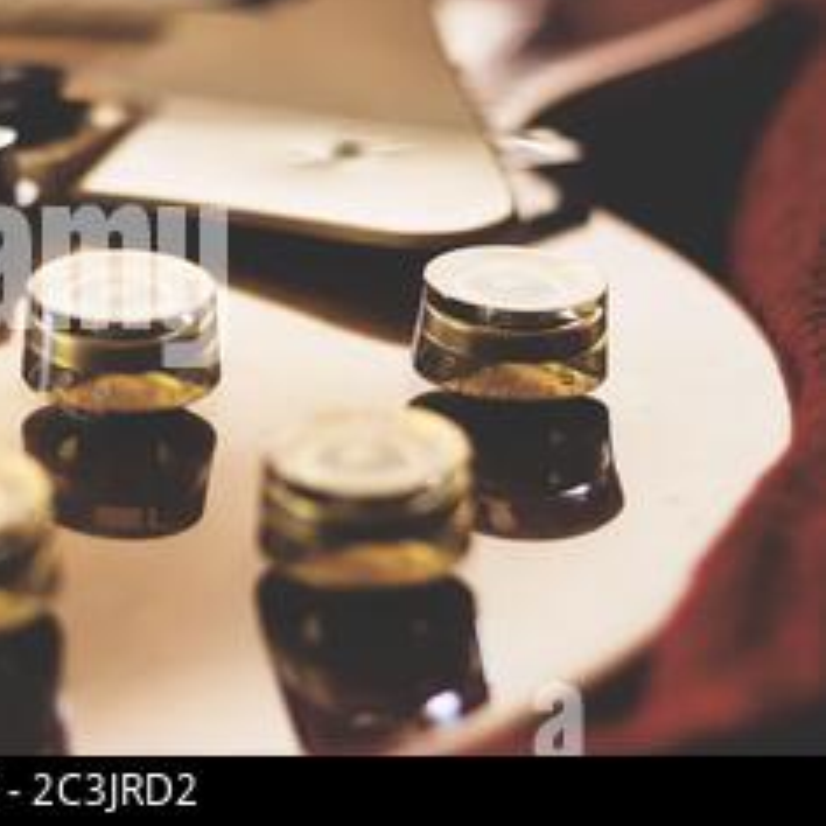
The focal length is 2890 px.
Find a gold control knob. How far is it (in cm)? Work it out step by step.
Pixel: (369, 498)
Edge pixels: (264, 523), (467, 477)
Apparent size = √((467 - 264)² + (523 - 477)²) = 208 px
True size ≈ 2.6 cm
Depth = focal length × true size / apparent size = 2890 × 2.6 / 208 = 36.1 cm
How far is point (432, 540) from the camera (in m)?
0.36
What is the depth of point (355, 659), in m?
0.36
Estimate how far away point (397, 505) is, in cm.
35.9
